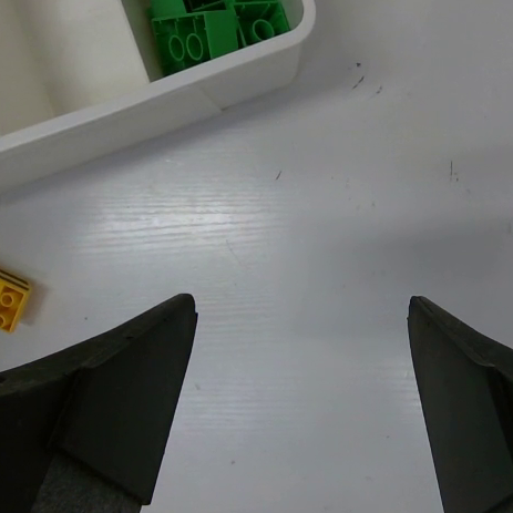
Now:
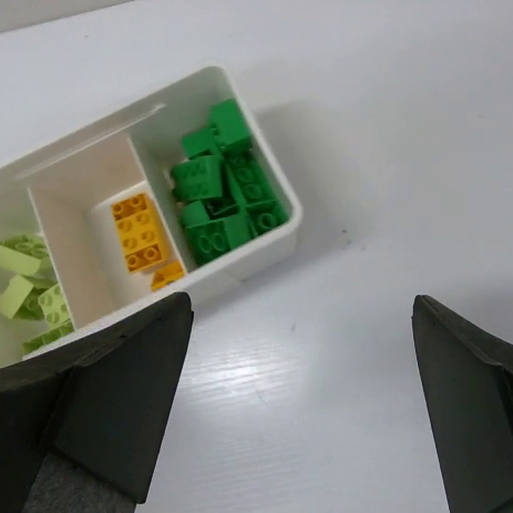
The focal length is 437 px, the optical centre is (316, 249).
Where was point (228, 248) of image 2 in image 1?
[208, 57]
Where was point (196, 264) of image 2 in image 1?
[163, 73]
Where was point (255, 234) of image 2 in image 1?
[245, 43]
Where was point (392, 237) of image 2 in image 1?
[417, 83]
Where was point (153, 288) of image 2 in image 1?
[103, 98]
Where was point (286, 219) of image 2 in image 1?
[288, 29]
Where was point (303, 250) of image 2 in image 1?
[302, 81]
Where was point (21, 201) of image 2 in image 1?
out of view
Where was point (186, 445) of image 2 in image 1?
[143, 290]
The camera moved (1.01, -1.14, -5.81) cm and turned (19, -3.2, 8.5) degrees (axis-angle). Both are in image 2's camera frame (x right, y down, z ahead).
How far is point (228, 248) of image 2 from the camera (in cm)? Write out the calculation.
Match in image 1: (208, 57)
Lens distortion: small
Corrected for the turn = (208, 57) rotated by (-19, 3.2, -8.5) degrees = (226, 228)
Parallax in y = 228 - 248 = -20 px
Pixels from centre = 228 - 249 = -21 px
Depth = (focal length · move down - pixels from centre · move ahead) / parallax = (437 · (-1.14) - (-21) · (-5.81)) / (-20) = (-498.18 - 122.01) / (-20) = -620.19 / (-20) = 31.0 cm
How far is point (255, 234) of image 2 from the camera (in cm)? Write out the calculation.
Match in image 1: (245, 43)
Lens distortion: small
Corrected for the turn = (245, 43) rotated by (-19, 3.2, -8.5) degrees = (258, 211)
Parallax in y = 211 - 234 = -23 px
Pixels from centre = 211 - 249 = -38 px
Depth = (focal length · move down - pixels from centre · move ahead) / parallax = (437 · (-1.14) - (-38) · (-5.81)) / (-23) = (-498.18 - 220.78) / (-23) = -718.96 / (-23) = 31.3 cm
